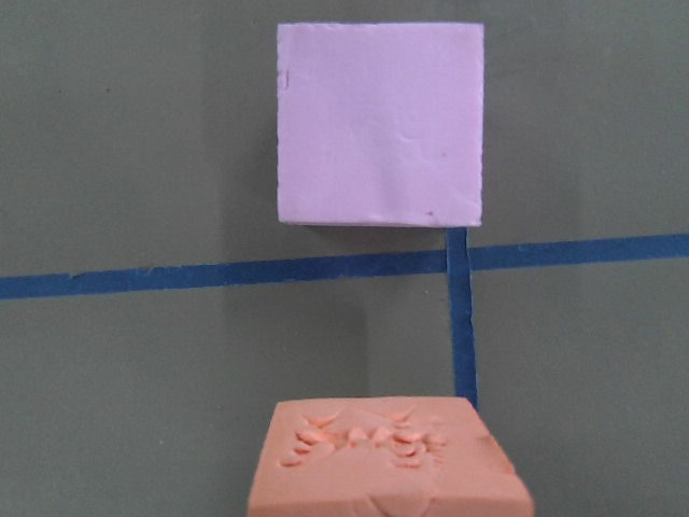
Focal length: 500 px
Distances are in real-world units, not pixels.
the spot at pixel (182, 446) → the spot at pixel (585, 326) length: 7.1 inches
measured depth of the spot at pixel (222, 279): 8.4 inches
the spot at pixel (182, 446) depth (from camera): 8.6 inches
